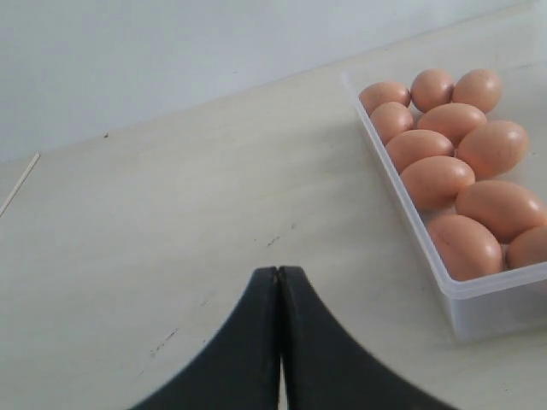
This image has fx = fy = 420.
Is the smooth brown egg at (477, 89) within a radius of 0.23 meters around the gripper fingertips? No.
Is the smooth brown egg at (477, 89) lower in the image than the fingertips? No.
